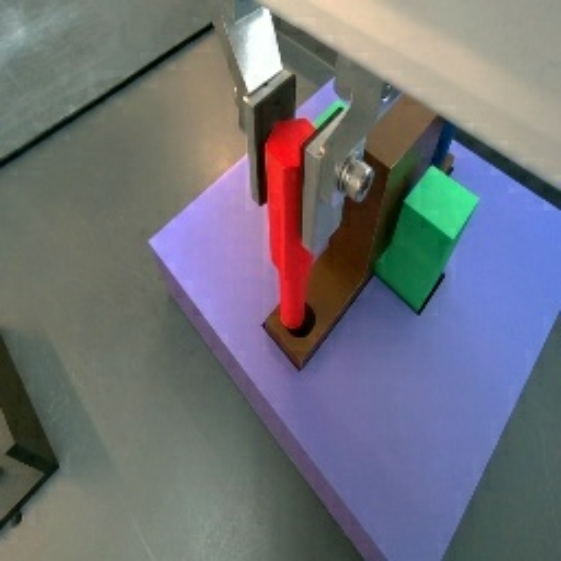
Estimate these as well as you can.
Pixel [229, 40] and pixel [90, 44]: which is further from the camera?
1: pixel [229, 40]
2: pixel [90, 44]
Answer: 2
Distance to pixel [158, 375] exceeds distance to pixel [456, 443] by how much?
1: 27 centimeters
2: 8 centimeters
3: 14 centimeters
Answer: 2
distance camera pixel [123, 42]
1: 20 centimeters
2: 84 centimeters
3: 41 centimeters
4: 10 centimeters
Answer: 3
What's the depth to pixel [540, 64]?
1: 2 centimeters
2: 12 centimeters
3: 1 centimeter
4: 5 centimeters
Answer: 4
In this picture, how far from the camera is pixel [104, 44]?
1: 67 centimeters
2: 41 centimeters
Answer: 2
